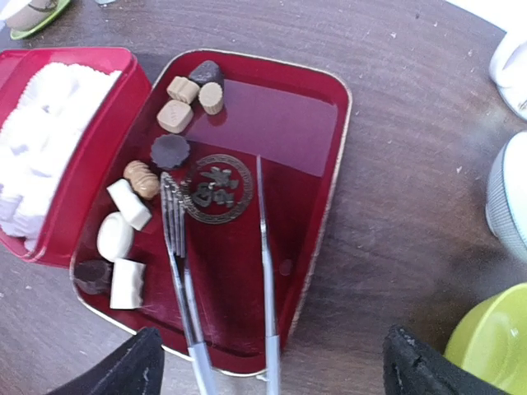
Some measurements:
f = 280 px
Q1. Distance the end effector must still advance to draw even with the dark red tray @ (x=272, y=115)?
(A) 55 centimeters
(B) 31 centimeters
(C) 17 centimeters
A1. C

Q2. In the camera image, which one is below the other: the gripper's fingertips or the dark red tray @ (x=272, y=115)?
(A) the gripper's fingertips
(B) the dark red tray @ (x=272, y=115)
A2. A

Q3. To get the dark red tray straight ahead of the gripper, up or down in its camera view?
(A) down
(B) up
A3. B

